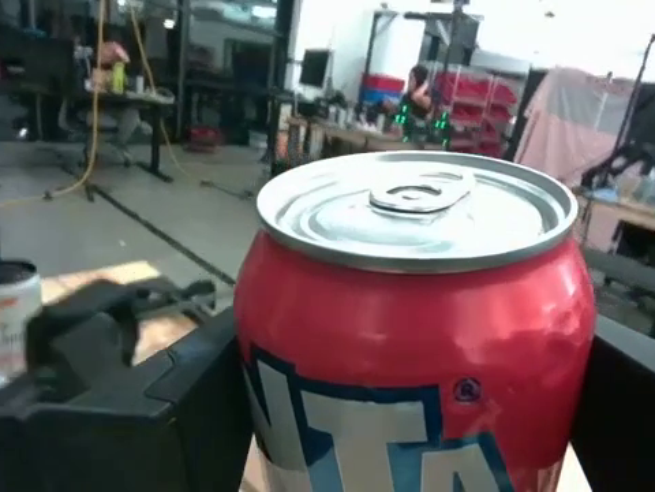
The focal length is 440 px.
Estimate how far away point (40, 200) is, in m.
3.19
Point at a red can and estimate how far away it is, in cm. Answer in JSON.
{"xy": [408, 340], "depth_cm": 5.7}
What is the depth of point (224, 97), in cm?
516.8
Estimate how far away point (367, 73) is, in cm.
462.8
